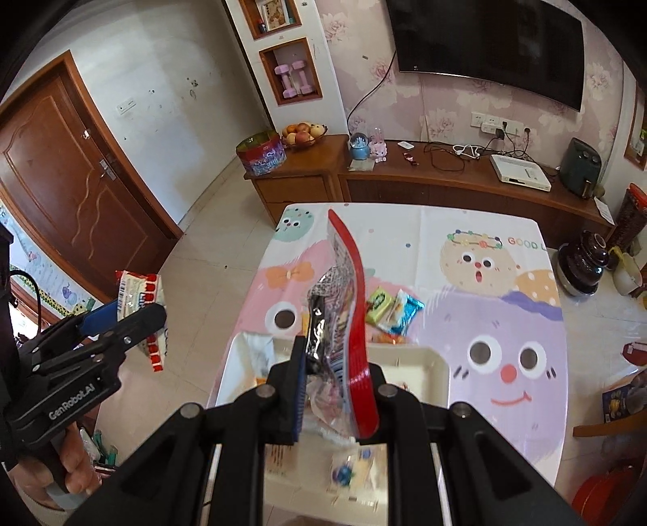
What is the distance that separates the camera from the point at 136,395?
1139mm

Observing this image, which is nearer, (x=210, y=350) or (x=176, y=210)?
(x=210, y=350)

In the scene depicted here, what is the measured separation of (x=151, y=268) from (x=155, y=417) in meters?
1.291

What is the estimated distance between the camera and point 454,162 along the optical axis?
3.538ft

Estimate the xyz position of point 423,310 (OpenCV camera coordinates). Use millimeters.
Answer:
(173, 56, 402)

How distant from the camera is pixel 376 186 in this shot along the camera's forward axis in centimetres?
120.7

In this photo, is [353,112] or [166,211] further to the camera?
[166,211]

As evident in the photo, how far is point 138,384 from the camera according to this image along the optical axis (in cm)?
118.1

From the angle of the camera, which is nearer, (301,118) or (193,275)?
(301,118)

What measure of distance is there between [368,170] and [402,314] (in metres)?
1.004

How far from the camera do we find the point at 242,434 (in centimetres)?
5.9

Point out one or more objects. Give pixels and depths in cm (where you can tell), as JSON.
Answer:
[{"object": "dark pot", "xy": [582, 263]}, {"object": "blue-white packet", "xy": [405, 311], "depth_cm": 38.9}, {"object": "cartoon tablecloth", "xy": [465, 284], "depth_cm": 40.7}, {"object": "red top strip", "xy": [360, 323], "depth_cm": 9.1}, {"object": "green packet", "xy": [377, 301], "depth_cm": 41.7}]

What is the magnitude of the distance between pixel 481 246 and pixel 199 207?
2.287 metres

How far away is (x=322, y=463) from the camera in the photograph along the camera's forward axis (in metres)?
0.285

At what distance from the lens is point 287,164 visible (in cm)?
115.6

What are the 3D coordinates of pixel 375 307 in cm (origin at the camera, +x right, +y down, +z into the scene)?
(8.6, 4.8, 41.0)

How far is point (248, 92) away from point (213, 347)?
109.89 inches

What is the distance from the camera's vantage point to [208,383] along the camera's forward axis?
110.8cm
